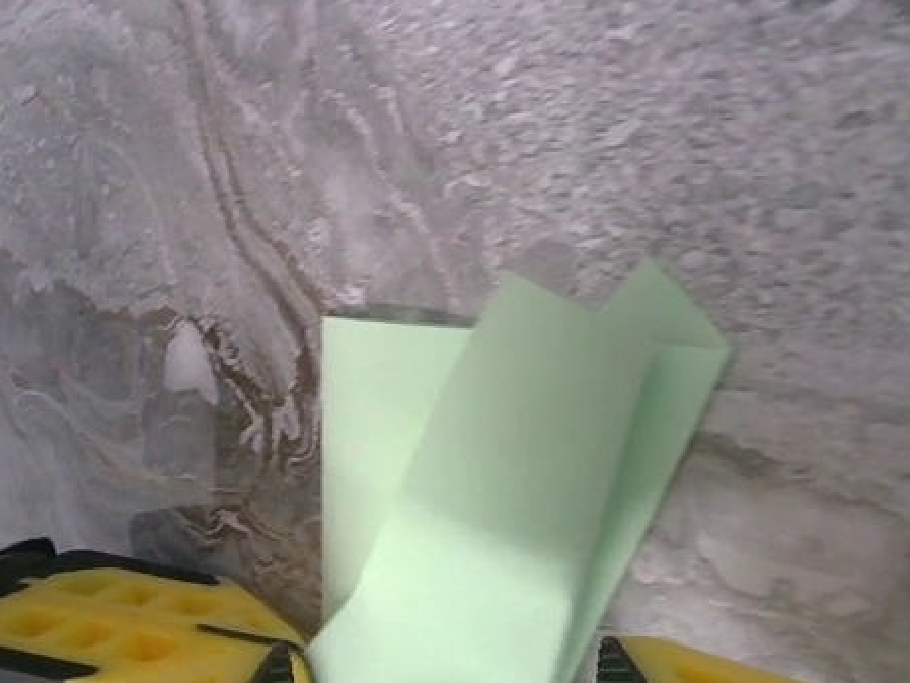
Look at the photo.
- the mint-green paper sheet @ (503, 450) lateral offset from the fingertips: right by 1.0 cm
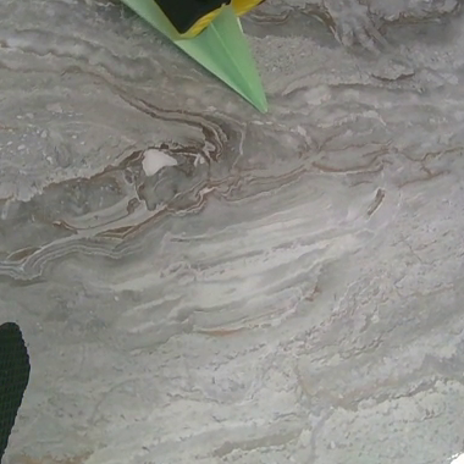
- the mint-green paper sheet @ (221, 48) lateral offset from the fingertips: left by 2.3 cm
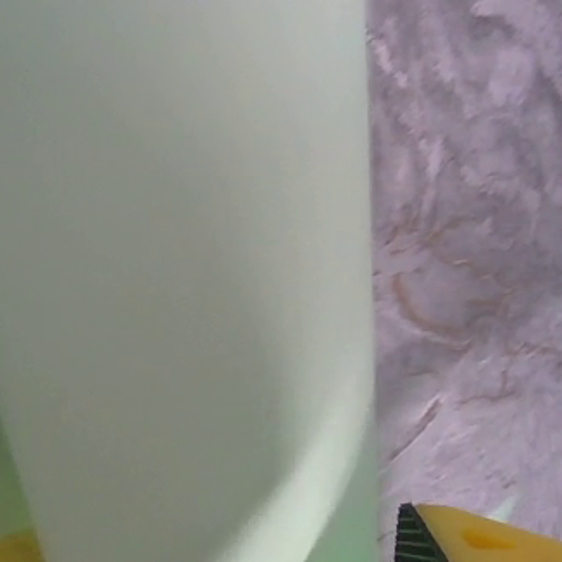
- the paper @ (143, 135) lateral offset from the fingertips: left by 1.7 cm
